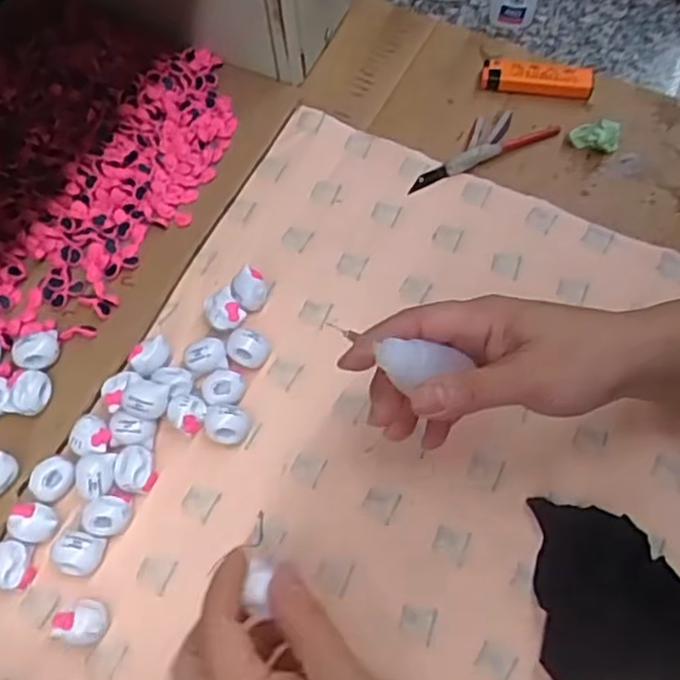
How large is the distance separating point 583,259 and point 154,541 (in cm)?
30.8

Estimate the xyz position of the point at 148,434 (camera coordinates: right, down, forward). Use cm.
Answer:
(-10.7, 5.3, 40.4)

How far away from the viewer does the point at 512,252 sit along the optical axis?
0.462m

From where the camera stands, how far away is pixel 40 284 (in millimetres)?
442

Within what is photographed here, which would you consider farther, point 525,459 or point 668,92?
point 668,92

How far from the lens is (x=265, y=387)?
430 mm

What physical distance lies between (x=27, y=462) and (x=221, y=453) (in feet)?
0.355

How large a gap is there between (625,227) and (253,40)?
393 mm

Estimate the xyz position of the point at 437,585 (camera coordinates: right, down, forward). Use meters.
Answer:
(0.051, 0.129, 0.378)

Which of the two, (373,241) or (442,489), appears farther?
(373,241)

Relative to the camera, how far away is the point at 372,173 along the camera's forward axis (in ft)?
1.609

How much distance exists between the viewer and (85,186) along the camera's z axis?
46.8 cm

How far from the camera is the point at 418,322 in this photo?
0.340m

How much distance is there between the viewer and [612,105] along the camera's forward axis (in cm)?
50.7

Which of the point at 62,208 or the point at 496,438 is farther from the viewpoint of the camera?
the point at 62,208

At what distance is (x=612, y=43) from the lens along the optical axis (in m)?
0.536

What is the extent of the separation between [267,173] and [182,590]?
0.907 feet

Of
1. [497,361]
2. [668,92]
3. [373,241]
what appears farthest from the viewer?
[668,92]

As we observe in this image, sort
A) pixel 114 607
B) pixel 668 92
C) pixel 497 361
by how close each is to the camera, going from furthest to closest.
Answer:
1. pixel 668 92
2. pixel 114 607
3. pixel 497 361

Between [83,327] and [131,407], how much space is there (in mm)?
68

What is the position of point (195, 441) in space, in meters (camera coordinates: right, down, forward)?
(-0.082, 0.058, 0.412)

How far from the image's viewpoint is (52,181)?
476mm

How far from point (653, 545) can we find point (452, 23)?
1.307ft
